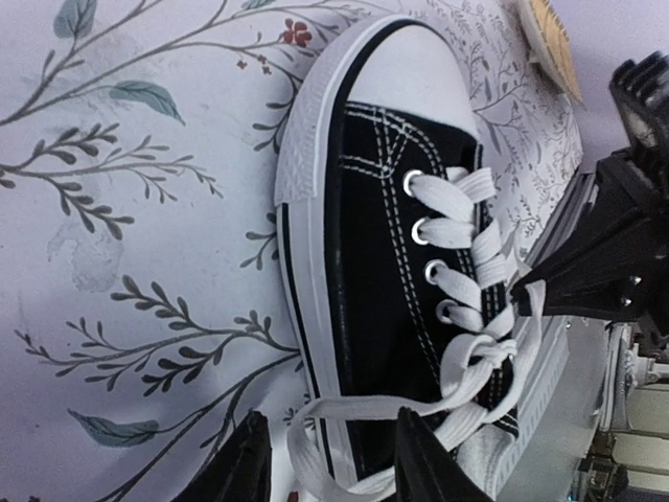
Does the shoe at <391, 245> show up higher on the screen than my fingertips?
yes
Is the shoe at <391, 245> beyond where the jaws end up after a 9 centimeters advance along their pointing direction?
no
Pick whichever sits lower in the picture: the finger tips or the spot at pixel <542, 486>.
the spot at pixel <542, 486>
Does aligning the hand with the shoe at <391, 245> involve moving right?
yes
